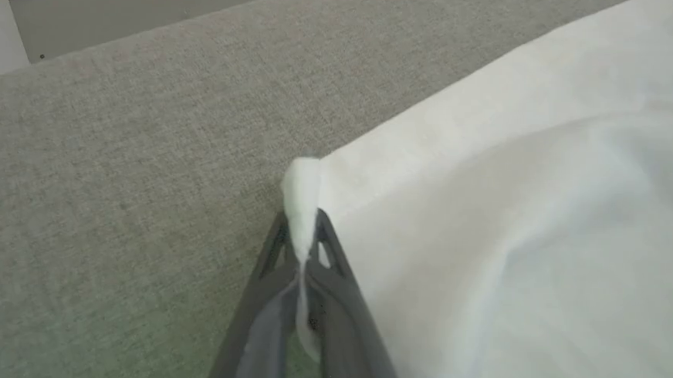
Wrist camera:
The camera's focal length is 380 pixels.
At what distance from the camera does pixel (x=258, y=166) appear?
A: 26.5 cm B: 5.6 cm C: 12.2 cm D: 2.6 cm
C

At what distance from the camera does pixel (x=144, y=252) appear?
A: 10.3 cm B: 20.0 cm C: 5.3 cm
A

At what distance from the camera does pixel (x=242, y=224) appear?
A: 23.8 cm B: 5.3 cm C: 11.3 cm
C

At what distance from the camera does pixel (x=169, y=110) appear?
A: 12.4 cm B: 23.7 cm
A

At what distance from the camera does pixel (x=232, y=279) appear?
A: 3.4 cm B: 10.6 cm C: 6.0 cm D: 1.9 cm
B

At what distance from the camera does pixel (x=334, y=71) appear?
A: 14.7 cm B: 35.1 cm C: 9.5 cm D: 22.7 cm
A

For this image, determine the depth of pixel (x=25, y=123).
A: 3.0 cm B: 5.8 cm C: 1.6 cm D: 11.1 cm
D

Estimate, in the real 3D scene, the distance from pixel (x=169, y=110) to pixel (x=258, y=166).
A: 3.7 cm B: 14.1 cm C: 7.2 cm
A

